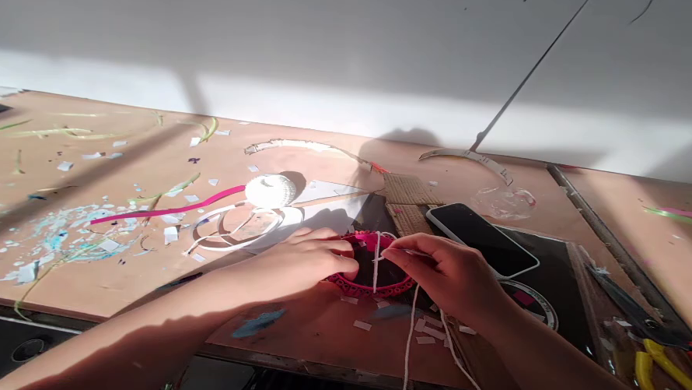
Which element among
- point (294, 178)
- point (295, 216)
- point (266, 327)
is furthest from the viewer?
point (294, 178)

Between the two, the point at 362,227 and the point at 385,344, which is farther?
the point at 362,227

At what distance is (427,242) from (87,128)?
714 mm

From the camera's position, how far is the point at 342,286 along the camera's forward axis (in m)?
0.252

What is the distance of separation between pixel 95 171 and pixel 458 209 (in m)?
0.614

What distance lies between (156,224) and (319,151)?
1.141ft

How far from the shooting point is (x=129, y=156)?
0.444 metres

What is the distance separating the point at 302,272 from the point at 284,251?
36 millimetres

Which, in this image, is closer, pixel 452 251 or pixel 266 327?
pixel 452 251

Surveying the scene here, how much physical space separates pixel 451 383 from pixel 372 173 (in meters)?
0.407

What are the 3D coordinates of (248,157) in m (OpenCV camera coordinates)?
(-0.189, -0.094, 0.487)

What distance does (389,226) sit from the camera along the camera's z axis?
14.41 inches

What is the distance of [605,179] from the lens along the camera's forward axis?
59.7 cm

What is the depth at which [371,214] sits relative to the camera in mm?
385

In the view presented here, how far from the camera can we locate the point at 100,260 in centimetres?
26.2

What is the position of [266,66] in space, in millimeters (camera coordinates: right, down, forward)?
(-154, -316, 518)

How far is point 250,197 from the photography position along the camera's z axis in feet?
1.153

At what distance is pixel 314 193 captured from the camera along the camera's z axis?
41.2cm

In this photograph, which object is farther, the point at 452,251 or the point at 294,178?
the point at 294,178

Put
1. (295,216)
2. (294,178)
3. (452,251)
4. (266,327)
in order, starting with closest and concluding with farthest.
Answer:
(452,251), (266,327), (295,216), (294,178)

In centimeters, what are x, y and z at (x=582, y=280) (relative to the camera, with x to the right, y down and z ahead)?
(31.1, 15.0, 33.5)

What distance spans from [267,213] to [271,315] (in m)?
0.190

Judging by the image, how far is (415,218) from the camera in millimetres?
391
